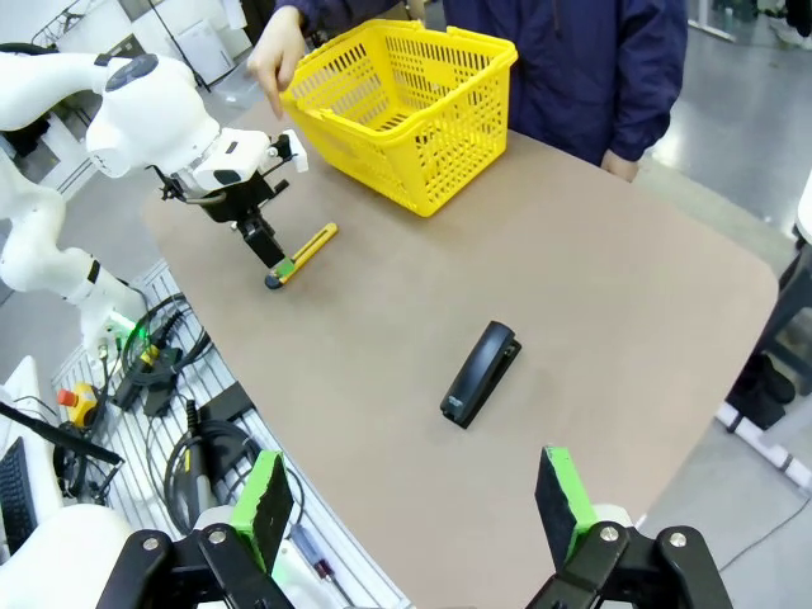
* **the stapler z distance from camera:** 48 cm
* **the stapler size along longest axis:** 12 cm
